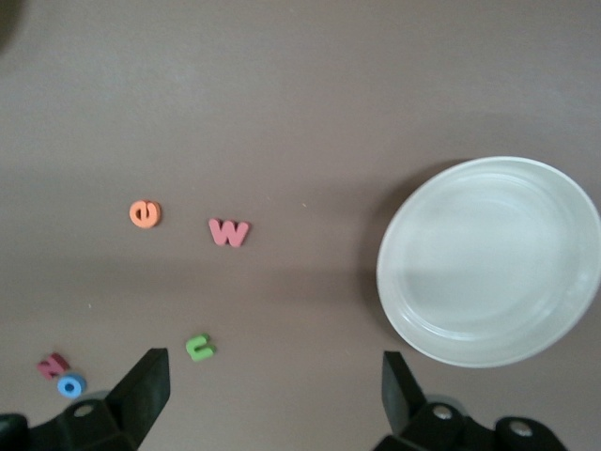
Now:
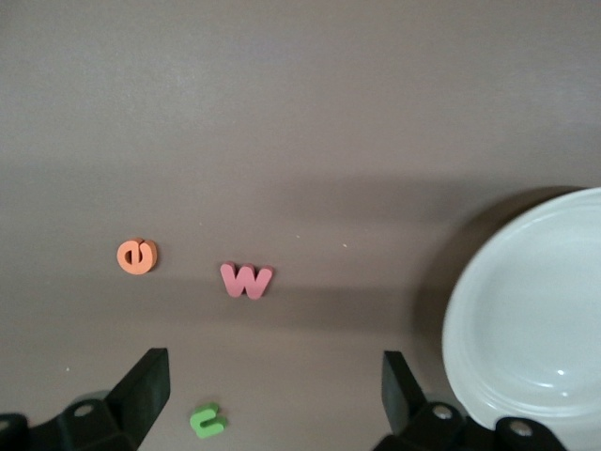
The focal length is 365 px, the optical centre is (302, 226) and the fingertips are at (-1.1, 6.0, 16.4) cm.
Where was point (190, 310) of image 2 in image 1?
[185, 256]
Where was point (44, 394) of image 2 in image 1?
[72, 326]
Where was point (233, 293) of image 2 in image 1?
[218, 242]
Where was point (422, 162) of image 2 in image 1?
[359, 141]
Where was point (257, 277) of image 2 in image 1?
[237, 230]
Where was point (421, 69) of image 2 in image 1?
[358, 70]
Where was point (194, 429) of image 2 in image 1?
[189, 353]
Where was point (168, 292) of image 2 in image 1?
[169, 242]
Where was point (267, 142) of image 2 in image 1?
[243, 125]
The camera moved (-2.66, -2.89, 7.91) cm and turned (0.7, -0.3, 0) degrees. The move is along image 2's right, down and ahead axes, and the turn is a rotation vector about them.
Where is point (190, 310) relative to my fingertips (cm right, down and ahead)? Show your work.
Same point in image 1: (185, 256)
Lens distortion: small
With the camera's turn undone = (185, 256) rotated by (-0.7, 0.3, 0) degrees = (187, 260)
Disparity in y = 260 - 310 = -50 px
Pixels from centre = 260 - 226 = 34 px
Depth = (focal length * move down - pixels from centre * move ahead) / disparity = (365 * (-2.89) - 34 * 7.91) / (-50) = (-1054.85 - 268.94) / (-50) = -1323.79 / (-50) = 26.5 cm
Right of the camera = (x - centre x) * depth / focal length = (190 - 302) * 26.5 / 365 = -8.1 cm
Down from the camera = (y - centre y) * depth / focal length = (310 - 226) * 26.5 / 365 = 6.1 cm
From the fingertips = (right, down, depth) - fingertips = (-8.1, 6.1, 26.5) - (-1.1, 6.0, 16.4) = (-7.0, 0.1, 10.1) cm
Between the fingers? no
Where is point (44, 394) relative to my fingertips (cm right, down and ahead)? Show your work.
Same point in image 1: (72, 326)
Lens distortion: small
With the camera's turn undone = (72, 326) rotated by (-0.7, 0.3, 0) degrees = (74, 330)
Disparity in y = 330 - 394 = -64 px
Pixels from centre = 330 - 226 = 104 px
Depth = (focal length * move down - pixels from centre * move ahead) / disparity = (365 * (-2.89) - 104 * 7.91) / (-64) = (-1054.85 - 822.64) / (-64) = -1877.49 / (-64) = 29.3 cm
Right of the camera: about -21.0 cm
Down from the camera: about 13.6 cm
From the fingertips = (right, down, depth) - fingertips = (-21.0, 13.6, 29.3) - (-1.1, 6.0, 16.4) = (-19.9, 7.6, 12.9) cm
Between the fingers? no
